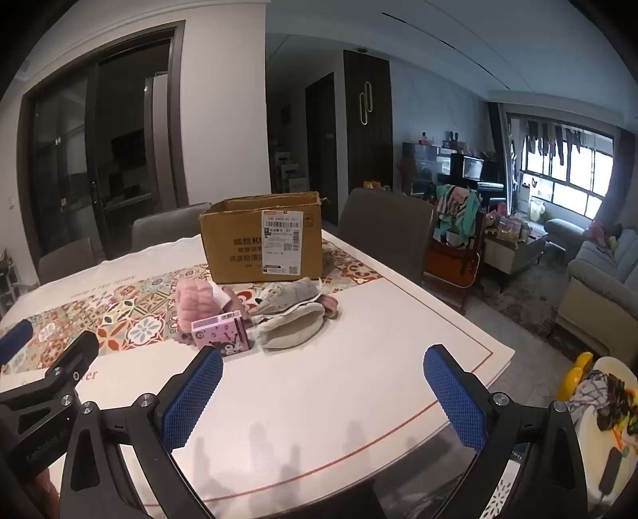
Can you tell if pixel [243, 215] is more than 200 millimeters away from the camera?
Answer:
yes
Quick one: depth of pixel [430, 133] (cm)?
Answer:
about 285.9 centimeters
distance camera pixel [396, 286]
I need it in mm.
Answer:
about 453 millimeters
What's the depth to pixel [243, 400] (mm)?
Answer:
about 247 millimeters
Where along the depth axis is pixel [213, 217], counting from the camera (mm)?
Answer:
about 413 millimeters
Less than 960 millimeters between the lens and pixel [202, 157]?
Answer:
no
